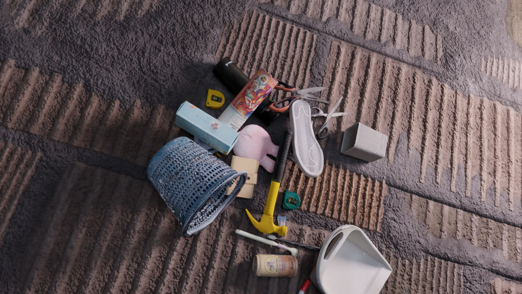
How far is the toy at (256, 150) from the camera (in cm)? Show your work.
Edges: (237, 136), (276, 155)
Physical size across the line of sight ≈ 13.1 cm
Size in the image = √((276 − 237)² + (155 − 136)²) = 43 px
Focal length ≈ 370 px
Distance from the camera = focal length × physical size / size in the image = 370 × 13.1 / 43 = 112.7 cm
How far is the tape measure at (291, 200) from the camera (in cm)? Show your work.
Edges: (291, 191), (291, 210)
Physical size across the line of sight ≈ 5.5 cm
Size in the image = 210 − 191 = 19 px
Distance from the camera = focal length × physical size / size in the image = 370 × 5.5 / 19 = 107.1 cm
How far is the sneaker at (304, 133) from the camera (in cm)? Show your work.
Edges: (293, 101), (314, 177)
Physical size across the line of sight ≈ 24.0 cm
Size in the image = √((314 − 293)² + (177 − 101)²) = 79 px
Distance from the camera = focal length × physical size / size in the image = 370 × 24.0 / 79 = 112.4 cm
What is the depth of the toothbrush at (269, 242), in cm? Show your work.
Edges: (236, 229), (297, 253)
Physical size across the line of sight ≈ 18.9 cm
Size in the image = √((297 − 236)² + (253 − 229)²) = 66 px
Distance from the camera = focal length × physical size / size in the image = 370 × 18.9 / 66 = 106.0 cm
